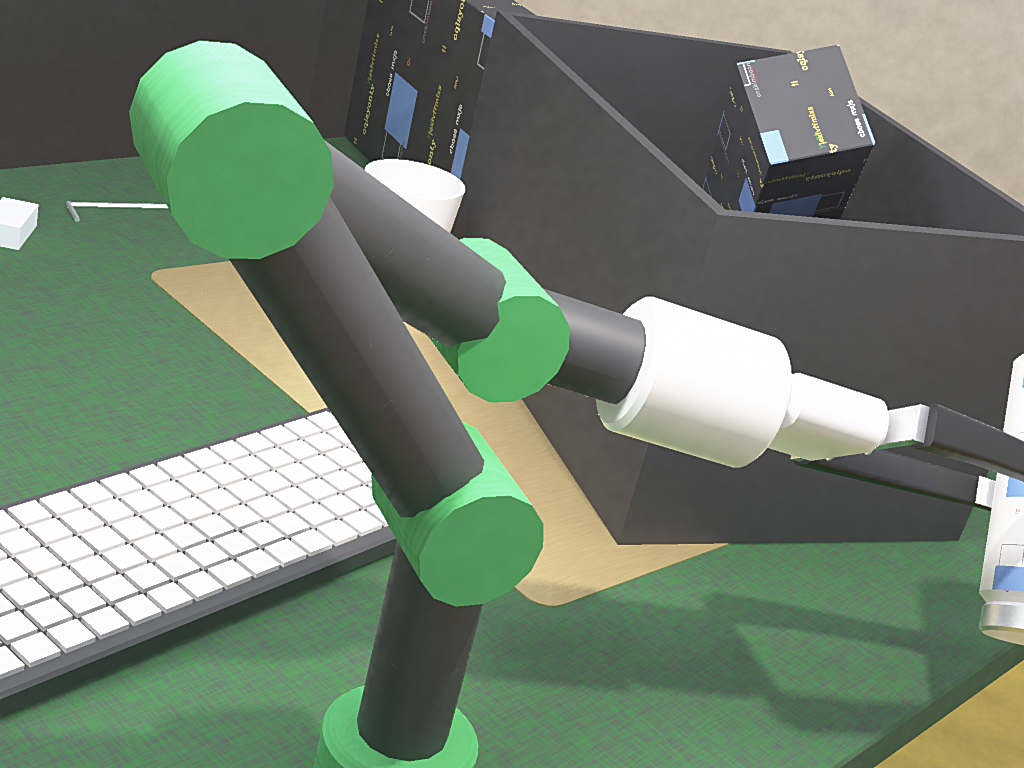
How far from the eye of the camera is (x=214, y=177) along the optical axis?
1.538 feet

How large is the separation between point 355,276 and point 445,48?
2.598 ft

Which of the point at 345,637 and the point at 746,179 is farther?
the point at 746,179

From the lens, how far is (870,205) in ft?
3.614

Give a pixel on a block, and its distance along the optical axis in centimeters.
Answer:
[16,222], 108.8 centimeters

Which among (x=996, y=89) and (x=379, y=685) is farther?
(x=996, y=89)

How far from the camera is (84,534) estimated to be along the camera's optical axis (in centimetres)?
77.4

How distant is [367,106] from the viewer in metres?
1.416

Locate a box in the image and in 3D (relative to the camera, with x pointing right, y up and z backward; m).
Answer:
(790,137), at (0.171, 0.152, -0.918)

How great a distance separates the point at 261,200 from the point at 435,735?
27.8cm

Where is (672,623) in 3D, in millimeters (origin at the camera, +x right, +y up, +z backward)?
(92, -137, -854)

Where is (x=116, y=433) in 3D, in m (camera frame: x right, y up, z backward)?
(-0.239, -0.030, -0.900)

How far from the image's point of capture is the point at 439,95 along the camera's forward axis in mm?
1289

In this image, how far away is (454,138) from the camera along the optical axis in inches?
49.92

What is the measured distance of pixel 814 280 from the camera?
0.859 m

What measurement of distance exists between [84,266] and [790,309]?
0.526 meters

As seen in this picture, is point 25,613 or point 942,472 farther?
point 942,472

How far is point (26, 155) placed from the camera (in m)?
1.370

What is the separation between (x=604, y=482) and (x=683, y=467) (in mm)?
57
